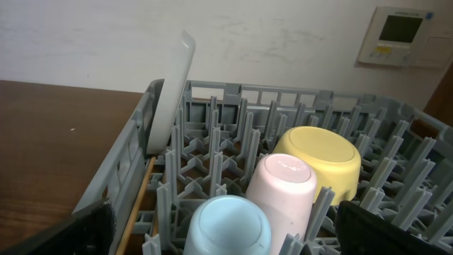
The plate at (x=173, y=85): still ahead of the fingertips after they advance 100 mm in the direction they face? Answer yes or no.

yes

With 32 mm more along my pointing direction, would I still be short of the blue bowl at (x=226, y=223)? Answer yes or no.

yes

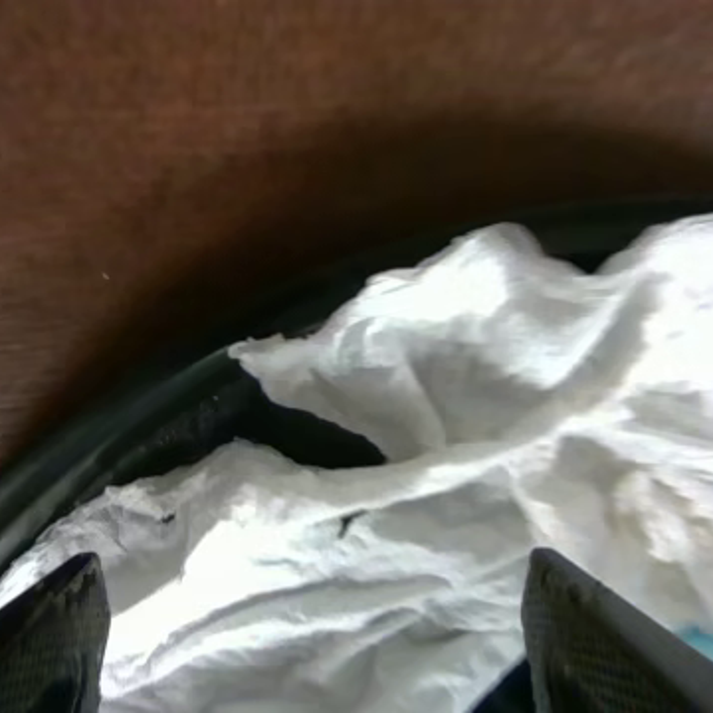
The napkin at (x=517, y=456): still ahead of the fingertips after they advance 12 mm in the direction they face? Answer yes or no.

yes

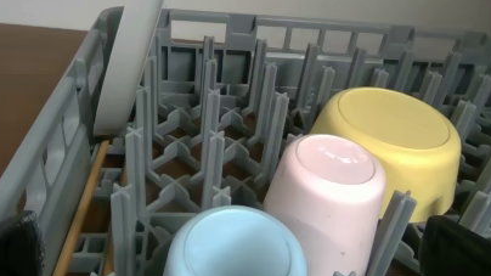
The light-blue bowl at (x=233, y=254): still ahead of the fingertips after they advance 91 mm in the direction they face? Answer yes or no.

no

